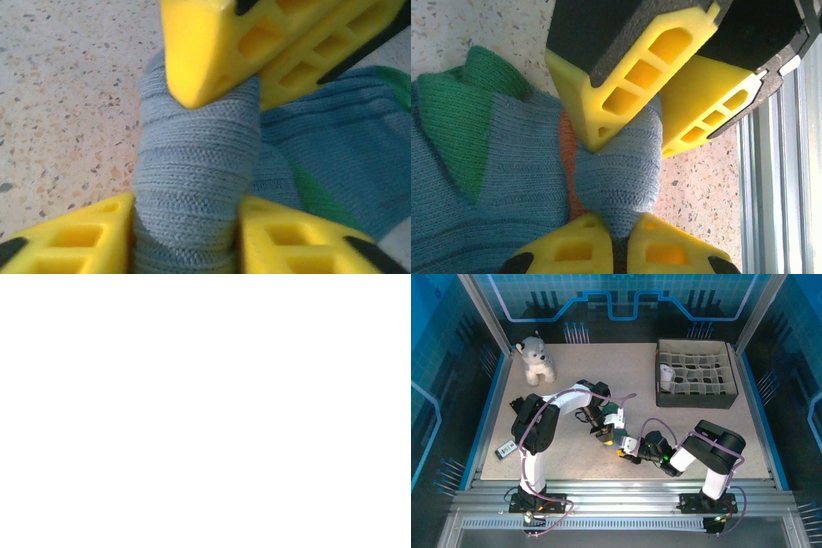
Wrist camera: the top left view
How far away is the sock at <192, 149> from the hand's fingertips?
~1.1 inches
